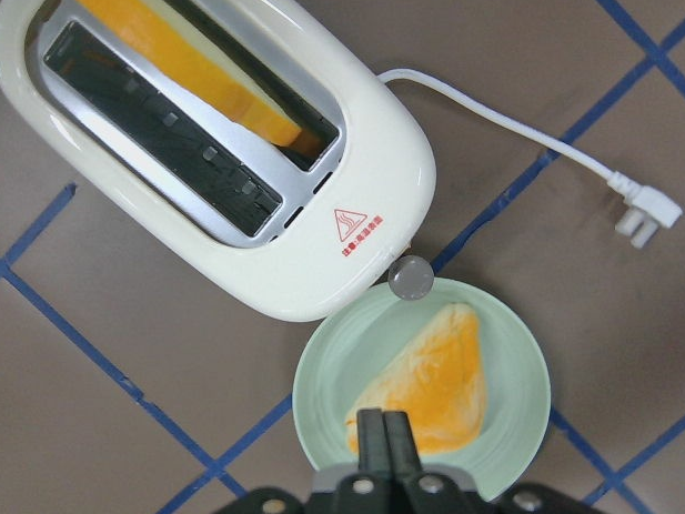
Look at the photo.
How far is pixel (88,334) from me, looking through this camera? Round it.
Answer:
43 cm
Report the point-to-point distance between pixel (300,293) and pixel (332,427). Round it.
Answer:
21 cm
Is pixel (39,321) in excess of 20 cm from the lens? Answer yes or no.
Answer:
Yes
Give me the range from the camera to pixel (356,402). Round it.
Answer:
40 cm
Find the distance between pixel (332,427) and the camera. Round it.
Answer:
42 cm
